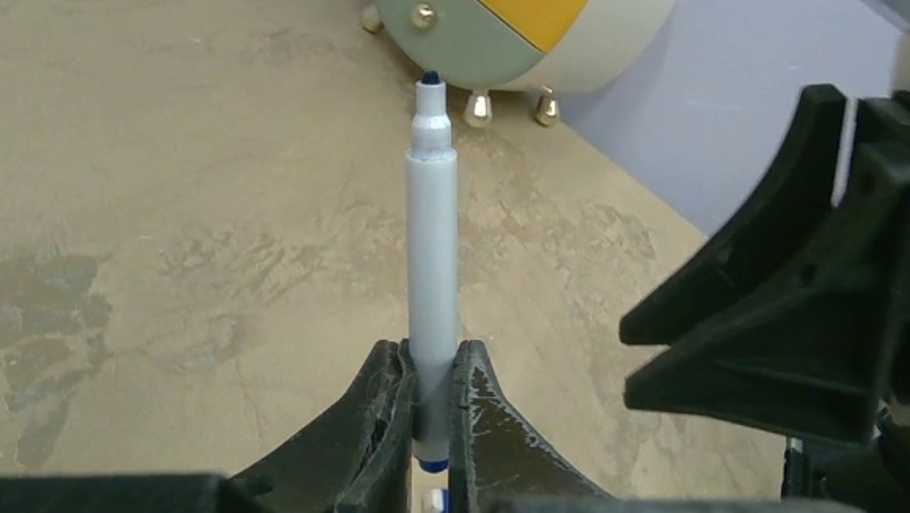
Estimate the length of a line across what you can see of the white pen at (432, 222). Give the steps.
Physical size ≈ 7.5 cm
Endpoints: (432, 71), (432, 471)
Size in the image = 471 - 71 = 400 px
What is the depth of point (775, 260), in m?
0.251
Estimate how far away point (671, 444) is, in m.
0.476
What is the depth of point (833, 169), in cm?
23.4
